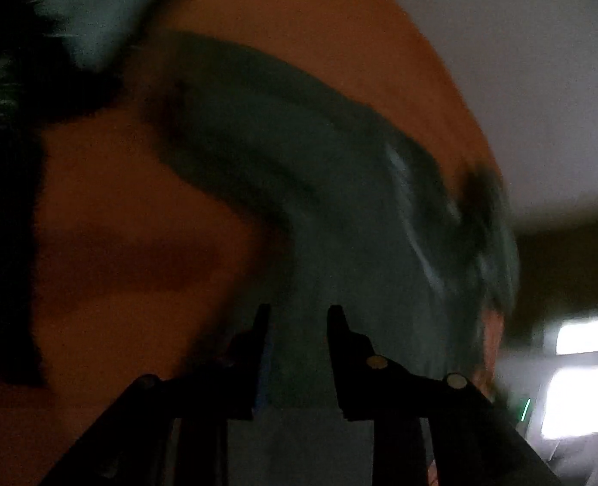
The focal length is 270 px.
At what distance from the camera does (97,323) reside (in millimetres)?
143

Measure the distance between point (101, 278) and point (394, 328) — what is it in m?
0.312

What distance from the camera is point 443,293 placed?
385 mm

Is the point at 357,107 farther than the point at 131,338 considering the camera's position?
Yes

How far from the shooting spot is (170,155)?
18.8 cm

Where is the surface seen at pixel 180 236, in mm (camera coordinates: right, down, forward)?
(-91, -5, 188)

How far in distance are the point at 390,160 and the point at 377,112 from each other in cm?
7.7

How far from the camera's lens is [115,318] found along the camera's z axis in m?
0.152

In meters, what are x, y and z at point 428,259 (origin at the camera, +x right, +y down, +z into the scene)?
(0.196, 0.026, 0.367)

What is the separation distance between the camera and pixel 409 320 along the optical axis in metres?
0.323

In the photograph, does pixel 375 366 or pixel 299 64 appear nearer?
pixel 375 366

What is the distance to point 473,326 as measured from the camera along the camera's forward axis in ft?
1.455

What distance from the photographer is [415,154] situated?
38.0 cm

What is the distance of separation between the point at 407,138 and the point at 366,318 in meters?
0.288

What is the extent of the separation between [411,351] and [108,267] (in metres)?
0.362

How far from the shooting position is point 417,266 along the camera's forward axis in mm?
348

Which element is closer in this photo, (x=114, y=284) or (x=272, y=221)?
(x=114, y=284)

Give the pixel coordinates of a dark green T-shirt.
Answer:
(346, 218)
